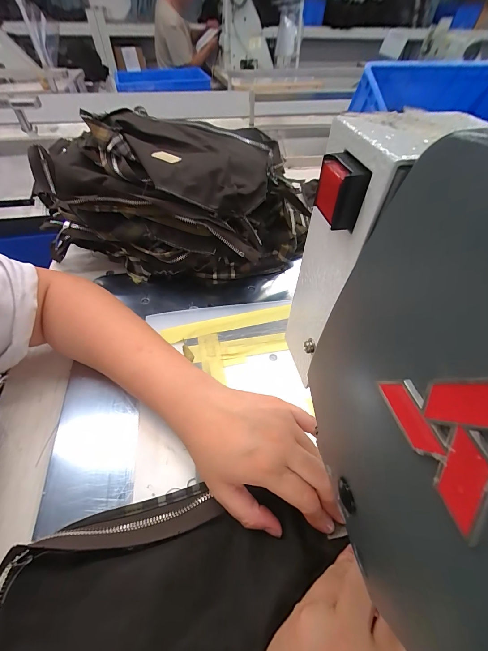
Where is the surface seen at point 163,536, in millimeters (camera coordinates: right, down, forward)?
(-60, 157, 207)

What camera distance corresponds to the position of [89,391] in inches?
11.98

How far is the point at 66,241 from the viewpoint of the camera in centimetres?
40.2

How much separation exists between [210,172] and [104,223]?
15.4cm

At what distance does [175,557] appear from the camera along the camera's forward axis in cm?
20.2

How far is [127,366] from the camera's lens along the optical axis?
0.246 m

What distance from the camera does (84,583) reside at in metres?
0.194

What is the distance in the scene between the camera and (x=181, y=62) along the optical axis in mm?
1923

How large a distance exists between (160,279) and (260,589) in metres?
0.357

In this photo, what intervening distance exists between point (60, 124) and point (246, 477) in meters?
1.167

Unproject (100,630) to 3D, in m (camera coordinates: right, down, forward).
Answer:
(-0.092, 0.196, 0.179)

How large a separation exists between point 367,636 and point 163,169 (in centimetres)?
42.9

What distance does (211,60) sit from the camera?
6.208 feet

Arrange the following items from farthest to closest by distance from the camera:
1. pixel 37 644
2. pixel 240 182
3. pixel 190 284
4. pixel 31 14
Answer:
pixel 31 14 > pixel 190 284 > pixel 240 182 > pixel 37 644

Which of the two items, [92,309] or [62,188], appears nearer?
[92,309]

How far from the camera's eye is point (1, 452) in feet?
0.859

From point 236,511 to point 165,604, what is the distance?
71 millimetres

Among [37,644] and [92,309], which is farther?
[92,309]

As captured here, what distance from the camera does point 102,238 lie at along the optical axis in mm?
367

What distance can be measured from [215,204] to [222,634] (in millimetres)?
367

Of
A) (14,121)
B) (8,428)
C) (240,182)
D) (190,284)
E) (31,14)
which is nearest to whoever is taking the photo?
(8,428)

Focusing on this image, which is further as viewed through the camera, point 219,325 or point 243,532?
point 219,325

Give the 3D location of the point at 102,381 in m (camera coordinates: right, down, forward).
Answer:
(-0.152, 0.060, 0.299)
